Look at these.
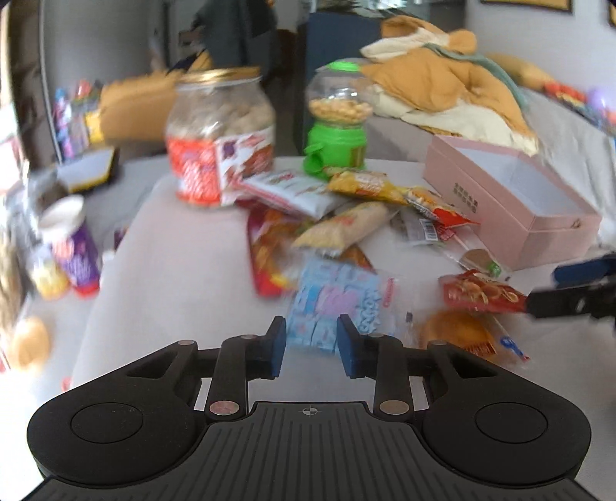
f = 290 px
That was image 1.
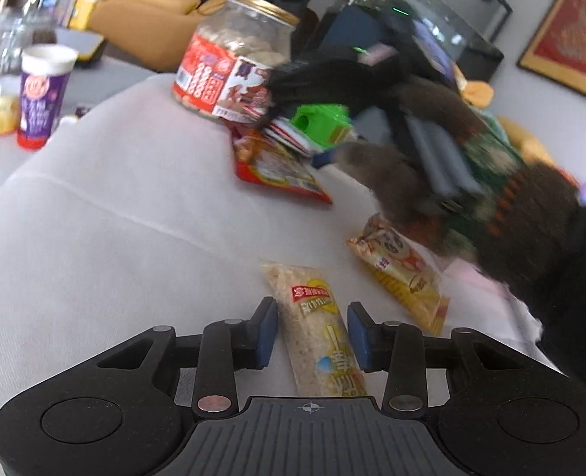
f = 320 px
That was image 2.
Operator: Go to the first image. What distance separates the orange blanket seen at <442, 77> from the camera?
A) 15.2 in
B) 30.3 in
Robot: B) 30.3 in
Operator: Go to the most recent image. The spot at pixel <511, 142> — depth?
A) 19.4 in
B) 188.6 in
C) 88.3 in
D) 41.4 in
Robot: D) 41.4 in
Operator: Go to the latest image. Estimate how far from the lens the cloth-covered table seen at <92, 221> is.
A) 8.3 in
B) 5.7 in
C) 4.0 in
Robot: B) 5.7 in
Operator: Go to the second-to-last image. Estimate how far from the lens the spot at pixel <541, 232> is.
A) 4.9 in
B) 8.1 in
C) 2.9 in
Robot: B) 8.1 in
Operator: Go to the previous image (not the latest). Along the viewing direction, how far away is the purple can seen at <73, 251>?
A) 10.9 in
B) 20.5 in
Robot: A) 10.9 in
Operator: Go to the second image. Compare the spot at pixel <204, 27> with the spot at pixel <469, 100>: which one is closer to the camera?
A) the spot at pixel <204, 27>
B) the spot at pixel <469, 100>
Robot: A) the spot at pixel <204, 27>
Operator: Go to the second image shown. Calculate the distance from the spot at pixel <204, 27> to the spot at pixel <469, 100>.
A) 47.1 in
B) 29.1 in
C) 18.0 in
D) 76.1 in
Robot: A) 47.1 in
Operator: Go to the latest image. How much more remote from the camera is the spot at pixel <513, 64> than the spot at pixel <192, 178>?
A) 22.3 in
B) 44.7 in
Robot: B) 44.7 in
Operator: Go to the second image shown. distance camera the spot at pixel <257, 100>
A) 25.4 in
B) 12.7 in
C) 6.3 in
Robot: B) 12.7 in
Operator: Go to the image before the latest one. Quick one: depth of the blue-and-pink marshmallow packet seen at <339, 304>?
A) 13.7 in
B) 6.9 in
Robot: B) 6.9 in
